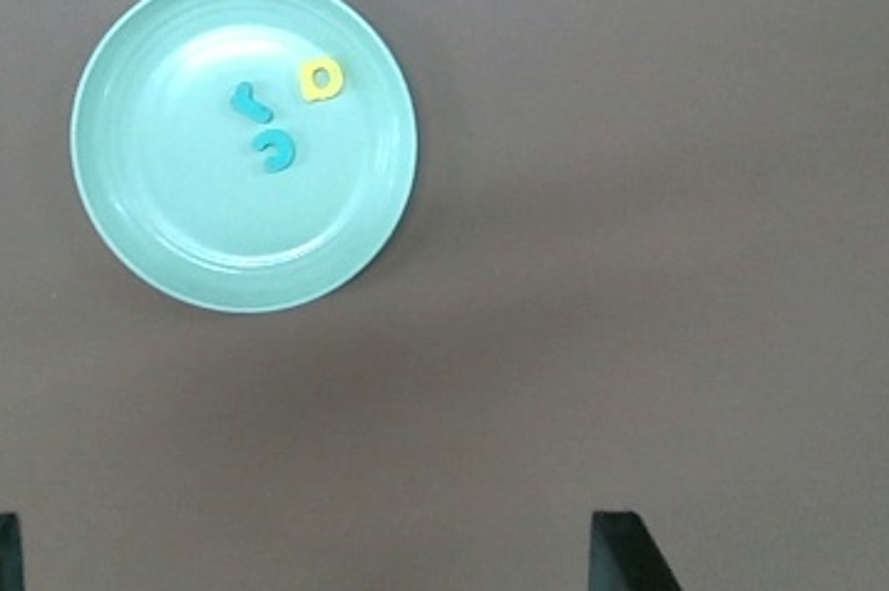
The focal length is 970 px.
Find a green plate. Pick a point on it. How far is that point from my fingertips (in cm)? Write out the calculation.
Where the fingertips would meet: pixel (309, 533), depth ≈ 16.4 cm
Green plate: pixel (232, 227), depth ≈ 57.3 cm
Ahead = object depth − fingertip depth = 57.3 − 16.4 = 40.9 cm
Right of the fingertips ≈ -7.2 cm
Down from the fingertips ≈ -2.8 cm
Straight-line distance = √(ahead² + right² + down²) = √(40.9² + (-7.2)² + (-2.8)²) = 41.6 cm
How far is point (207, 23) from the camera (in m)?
0.554
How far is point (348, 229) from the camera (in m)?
0.570
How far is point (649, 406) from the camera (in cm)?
59.9
